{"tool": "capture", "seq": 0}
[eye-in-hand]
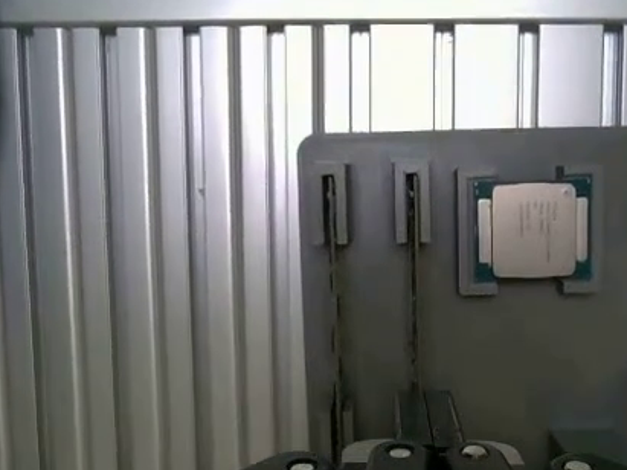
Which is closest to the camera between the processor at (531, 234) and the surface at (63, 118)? processor at (531, 234)
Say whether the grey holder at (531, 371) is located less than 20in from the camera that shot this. yes
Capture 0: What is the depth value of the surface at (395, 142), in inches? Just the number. 10.9
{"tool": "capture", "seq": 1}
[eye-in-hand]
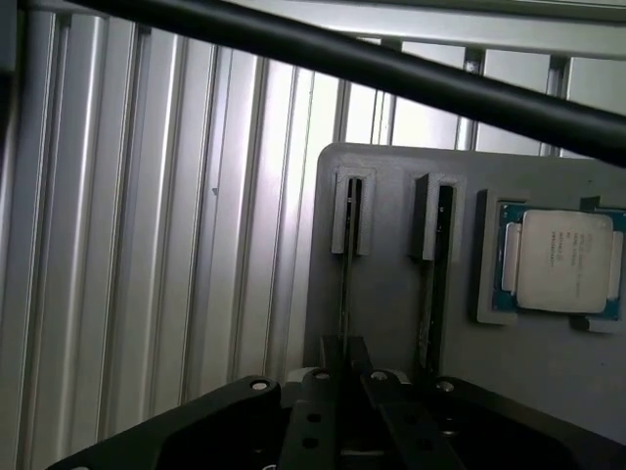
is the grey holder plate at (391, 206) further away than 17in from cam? no
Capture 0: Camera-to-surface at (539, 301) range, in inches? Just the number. 10.8
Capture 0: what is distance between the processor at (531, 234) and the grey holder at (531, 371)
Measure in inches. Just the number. 2.7
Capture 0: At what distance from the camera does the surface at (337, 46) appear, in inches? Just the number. 11.2
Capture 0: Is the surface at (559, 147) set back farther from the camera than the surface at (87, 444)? no
